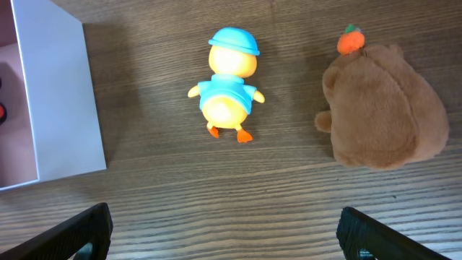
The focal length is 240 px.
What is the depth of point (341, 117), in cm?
20.6
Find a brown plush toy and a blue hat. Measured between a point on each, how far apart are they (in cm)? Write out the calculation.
Brown plush toy: pixel (384, 122), depth ≈ 17.5 cm
Blue hat: pixel (232, 38), depth ≈ 22.9 cm
Offset in the image plane ≈ 14.2 cm
Depth offset = 22.9 − 17.5 = 5.4 cm
Straight-line distance = √(offset in the image plane² + depth offset²) = √(14.2² + 5.4²) = 15.2 cm
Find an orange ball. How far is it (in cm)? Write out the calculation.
Location: (351, 40)
Edge pixels: (346, 33), (354, 51)
Size in pixels = √((354 − 346)² + (51 − 33)²) = 20 px
Actual size ≈ 1.7 cm
Depth = focal length × actual size / size in pixels = 240 × 1.7 / 20 = 20.4 cm
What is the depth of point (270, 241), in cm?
25.8
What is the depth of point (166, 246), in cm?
27.1
